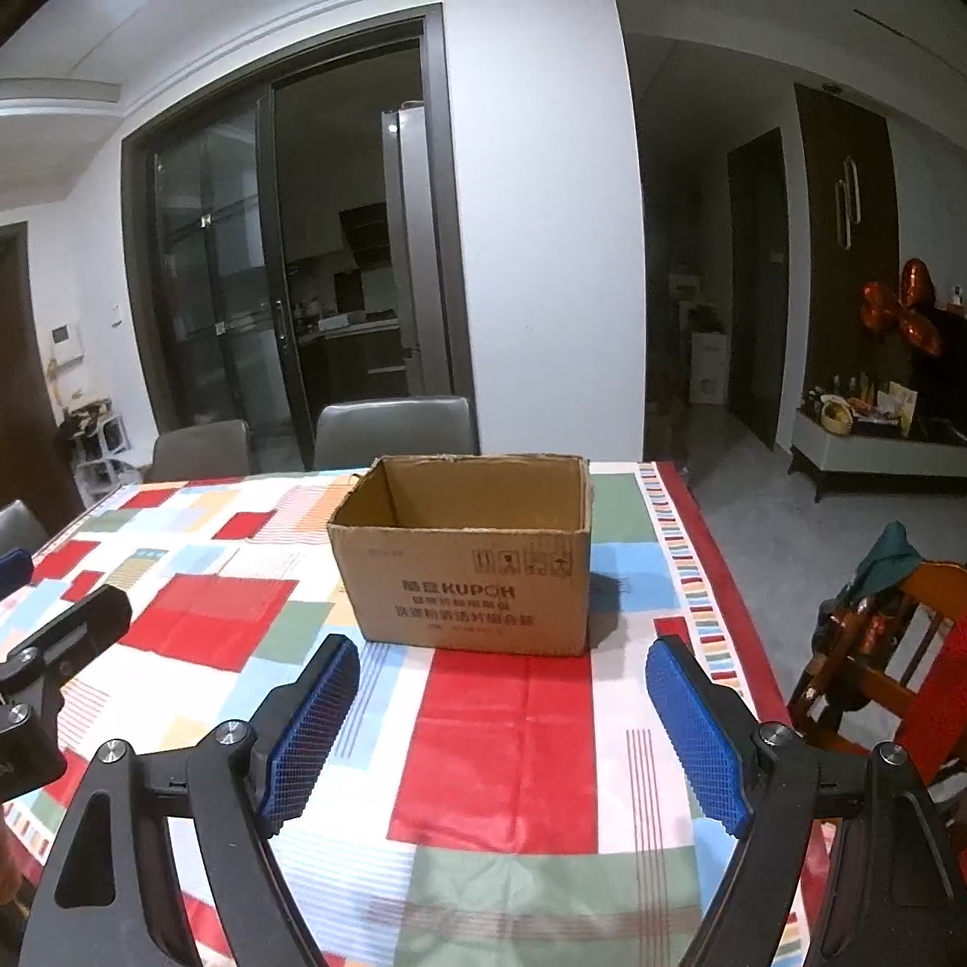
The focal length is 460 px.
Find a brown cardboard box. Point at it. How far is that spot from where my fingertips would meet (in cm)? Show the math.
Where the fingertips would meet: pixel (506, 638), depth ≈ 12.9 cm
Brown cardboard box: pixel (452, 552), depth ≈ 37.9 cm
Ahead = object depth - fingertip depth = 37.9 - 12.9 = 25.0 cm
Right of the fingertips ≈ -4.3 cm
Down from the fingertips ≈ -0.3 cm
Distance = √(ahead² + right² + down²) = √(25.0² + (-4.3)² + (-0.3)²) = 25.4 cm
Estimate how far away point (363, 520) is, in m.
0.47
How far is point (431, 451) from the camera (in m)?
0.91
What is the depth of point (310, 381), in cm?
334.5
